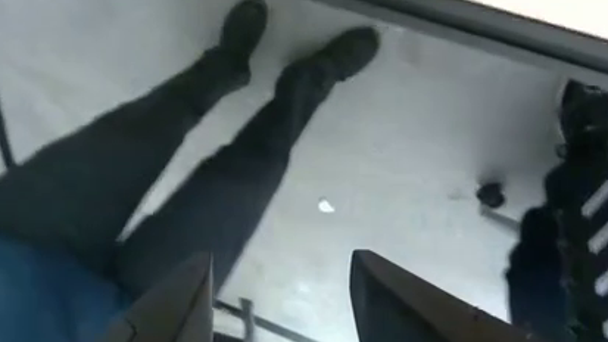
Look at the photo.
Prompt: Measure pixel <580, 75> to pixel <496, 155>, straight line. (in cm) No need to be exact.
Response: 97 centimeters

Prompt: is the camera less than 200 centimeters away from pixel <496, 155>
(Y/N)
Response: Y

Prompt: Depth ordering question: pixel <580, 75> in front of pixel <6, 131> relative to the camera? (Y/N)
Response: Y

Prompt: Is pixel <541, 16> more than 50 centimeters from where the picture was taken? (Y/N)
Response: N

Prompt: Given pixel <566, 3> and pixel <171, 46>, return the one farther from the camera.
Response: Pixel <171, 46>

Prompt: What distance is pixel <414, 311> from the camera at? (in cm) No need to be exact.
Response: 8 centimeters

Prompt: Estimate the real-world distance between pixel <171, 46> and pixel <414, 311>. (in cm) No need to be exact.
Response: 132 centimeters

